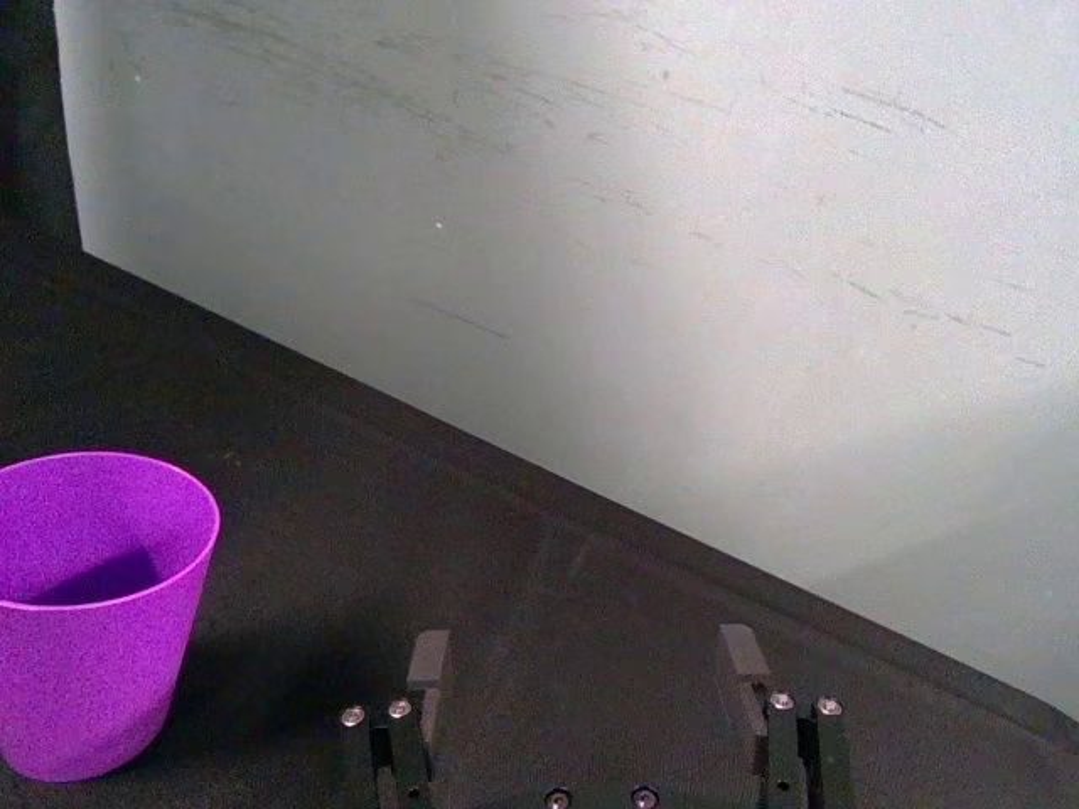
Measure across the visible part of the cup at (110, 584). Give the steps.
Actual size ~ 10.1 cm
Endpoints: (110, 452), (110, 771)
Size in the image = 771 - 452 = 319 px
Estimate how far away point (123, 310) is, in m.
0.437
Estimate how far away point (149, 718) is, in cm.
20.8
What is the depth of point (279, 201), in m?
0.771
